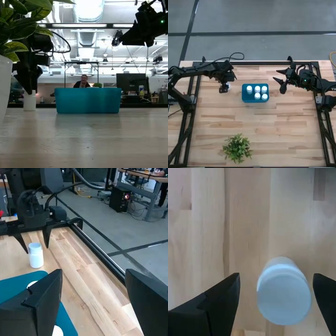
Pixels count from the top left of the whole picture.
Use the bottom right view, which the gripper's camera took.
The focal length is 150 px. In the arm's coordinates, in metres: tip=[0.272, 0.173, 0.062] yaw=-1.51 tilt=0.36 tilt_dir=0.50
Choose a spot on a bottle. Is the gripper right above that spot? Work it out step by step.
Bottle: at (284, 291)
Spot straight below the gripper: (277, 279)
Error right in the picture ≈ 0.005 m
Error up in the picture ≈ -0.004 m
Picture right, in the arm's axes = (cos(yaw), sin(yaw)) = (cos(-1.51), sin(-1.51)) = (0.061, -0.998)
Picture up, in the arm's axes = (-sin(yaw), cos(yaw)) = (0.998, 0.061)
Move = error right · picture right + error up · picture up = 0.005 · (0.061, -0.998) + (-0.004) · (0.998, 0.061) = (-0.004, -0.005) m
New position = tip + move = (0.272, 0.173) + (-0.004, -0.005) = (0.268, 0.168) m
Length of the move = √((-0.004)² + (-0.005)²) = 0.006 m
Lined up (within 0.02 m)? 0.006 < 0.02, so yes
